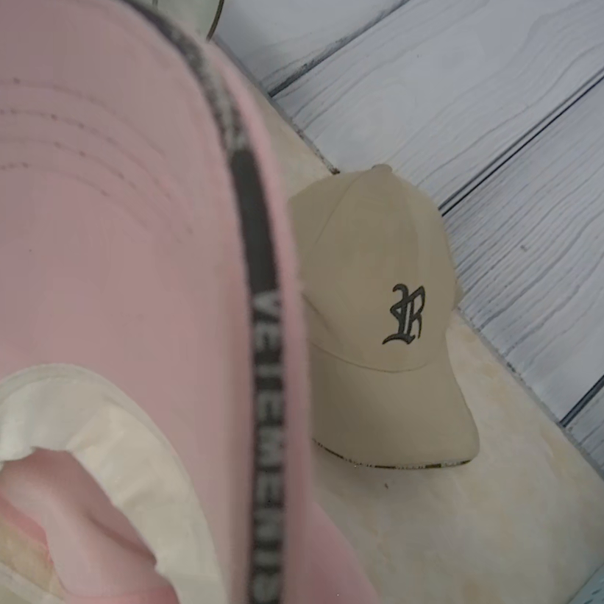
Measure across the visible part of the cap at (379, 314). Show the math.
Actual size ~ 19.6 cm
Edge pixels: (361, 172), (400, 467)
Size in pixels = sqrt((400 - 361)**2 + (467 - 172)**2) = 298 px
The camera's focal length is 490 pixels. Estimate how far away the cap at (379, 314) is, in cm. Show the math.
Depth = focal length * actual size / size in pixels = 490 * 19.6 / 298 = 32.2 cm
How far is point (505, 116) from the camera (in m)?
0.423
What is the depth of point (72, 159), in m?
0.086
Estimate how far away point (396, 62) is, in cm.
46.2
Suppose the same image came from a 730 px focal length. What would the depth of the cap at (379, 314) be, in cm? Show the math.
Depth = focal length * actual size / size in pixels = 730 * 19.6 / 298 = 48.0 cm
